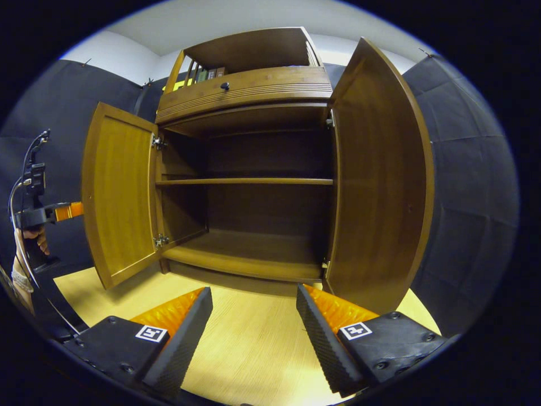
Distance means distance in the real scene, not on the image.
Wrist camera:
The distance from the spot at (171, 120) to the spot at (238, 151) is 331 mm.
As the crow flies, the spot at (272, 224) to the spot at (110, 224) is 618 mm.
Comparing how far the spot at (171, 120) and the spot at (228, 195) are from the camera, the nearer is the spot at (171, 120).
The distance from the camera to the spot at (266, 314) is 390 mm.
